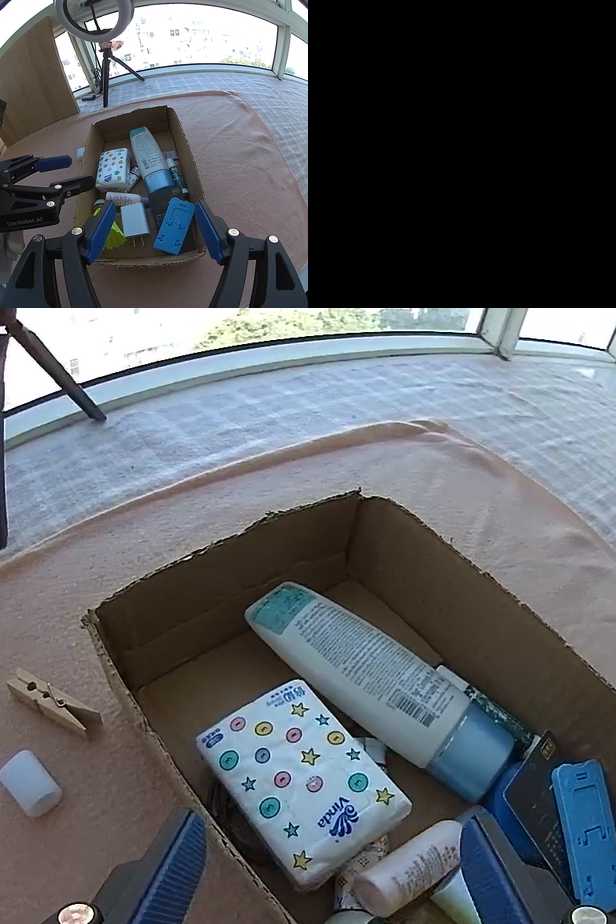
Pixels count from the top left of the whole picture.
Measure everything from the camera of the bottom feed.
From end to end, how long is the tissue pack @ column 304, row 782? Roughly is fine.
Answer: It's about 7 cm long.
Does a 8 cm opening suffice to grasp the tissue pack @ column 304, row 782 across its width? Answer yes or no.
Answer: yes
distance from camera to the blue plastic stand @ column 592, row 830? Roughly is fine.
Answer: About 20 cm from the camera.
Which is more close to camera, the tissue pack @ column 304, row 782 or the open cardboard box @ column 521, row 651?
Answer: the tissue pack
Could you tell me how far apart the blue plastic stand @ column 592, row 830 and the checked cloth @ column 612, row 462 really are? Roughly is fine.
Answer: roughly 54 cm
